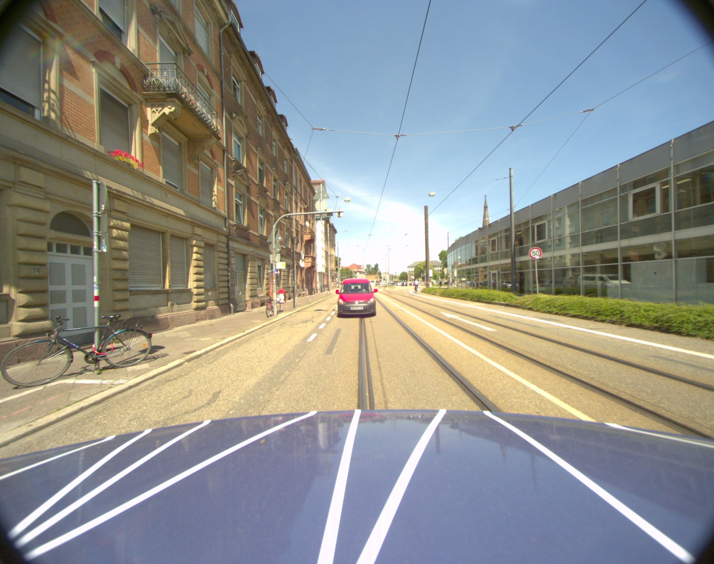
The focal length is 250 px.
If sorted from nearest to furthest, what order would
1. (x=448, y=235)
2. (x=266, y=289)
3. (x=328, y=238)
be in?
(x=266, y=289) → (x=328, y=238) → (x=448, y=235)

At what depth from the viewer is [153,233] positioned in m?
8.25

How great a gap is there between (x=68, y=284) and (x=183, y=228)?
4.14m

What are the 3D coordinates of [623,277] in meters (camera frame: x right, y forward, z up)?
(14.71, 13.91, 0.40)

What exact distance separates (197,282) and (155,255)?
1.94m

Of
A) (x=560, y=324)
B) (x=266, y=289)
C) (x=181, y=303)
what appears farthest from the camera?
(x=266, y=289)

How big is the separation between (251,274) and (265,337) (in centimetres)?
824

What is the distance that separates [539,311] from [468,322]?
13.8ft

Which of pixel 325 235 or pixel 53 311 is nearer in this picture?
pixel 53 311

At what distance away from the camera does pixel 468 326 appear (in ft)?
29.0

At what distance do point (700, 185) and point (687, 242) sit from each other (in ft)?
8.04

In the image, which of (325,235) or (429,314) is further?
(325,235)

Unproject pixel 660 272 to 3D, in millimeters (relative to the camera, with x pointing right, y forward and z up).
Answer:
(13528, 11225, 566)

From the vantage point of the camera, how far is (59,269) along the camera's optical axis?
5.89 m

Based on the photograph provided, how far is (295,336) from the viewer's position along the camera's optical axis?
8.14m

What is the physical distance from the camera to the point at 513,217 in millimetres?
20595

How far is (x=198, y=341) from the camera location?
299 inches

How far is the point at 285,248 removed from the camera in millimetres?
22364

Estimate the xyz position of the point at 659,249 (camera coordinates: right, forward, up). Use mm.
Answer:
(14314, 11938, 1680)

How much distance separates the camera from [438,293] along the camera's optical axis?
26.5 meters

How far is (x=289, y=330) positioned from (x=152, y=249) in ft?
17.4

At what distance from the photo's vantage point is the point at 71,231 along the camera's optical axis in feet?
20.5

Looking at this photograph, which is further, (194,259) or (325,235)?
(325,235)
